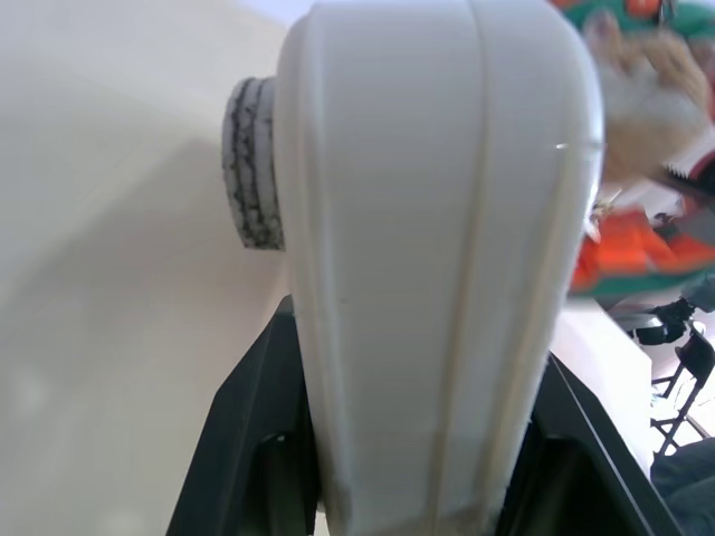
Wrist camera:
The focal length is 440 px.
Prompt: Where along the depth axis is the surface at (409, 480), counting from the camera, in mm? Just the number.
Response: 60

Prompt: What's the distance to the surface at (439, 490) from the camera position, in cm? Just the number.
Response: 6.1

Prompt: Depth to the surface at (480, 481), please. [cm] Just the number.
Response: 6.0

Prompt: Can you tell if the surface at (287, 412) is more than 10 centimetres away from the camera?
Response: no

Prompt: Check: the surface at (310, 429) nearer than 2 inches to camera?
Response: no

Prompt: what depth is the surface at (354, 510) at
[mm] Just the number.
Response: 63

